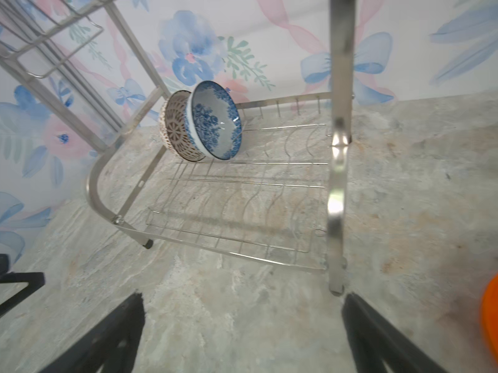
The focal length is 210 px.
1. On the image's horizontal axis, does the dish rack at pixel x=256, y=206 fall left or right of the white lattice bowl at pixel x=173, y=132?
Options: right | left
right
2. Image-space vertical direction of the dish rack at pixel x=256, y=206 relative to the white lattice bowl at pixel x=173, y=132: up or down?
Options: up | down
down
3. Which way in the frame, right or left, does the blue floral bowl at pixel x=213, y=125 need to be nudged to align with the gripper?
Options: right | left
right
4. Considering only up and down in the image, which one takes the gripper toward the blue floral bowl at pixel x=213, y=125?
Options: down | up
up
